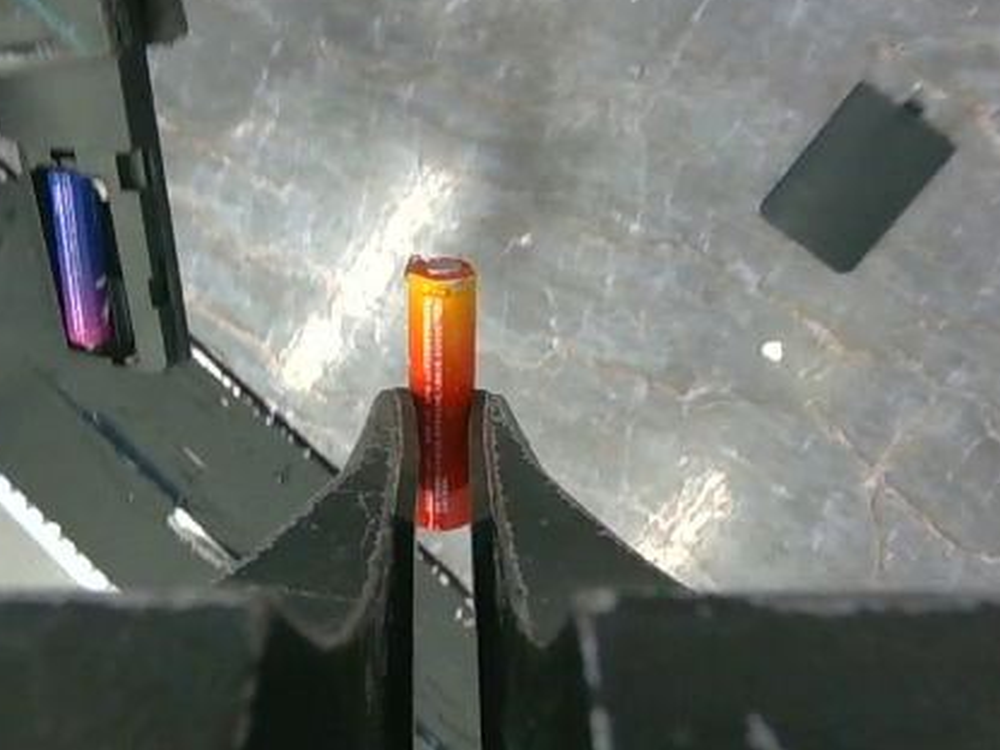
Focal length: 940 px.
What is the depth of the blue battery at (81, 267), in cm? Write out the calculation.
Actual size: about 4.2 cm
Opposite edges: (71, 171), (91, 348)
Size in the image = sqrt((91 - 71)^2 + (348 - 171)^2) = 178 px
Depth = focal length * actual size / size in the image = 940 * 4.2 / 178 = 22.2 cm
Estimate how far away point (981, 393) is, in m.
0.317
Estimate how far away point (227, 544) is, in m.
0.406
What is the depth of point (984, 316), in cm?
31.4
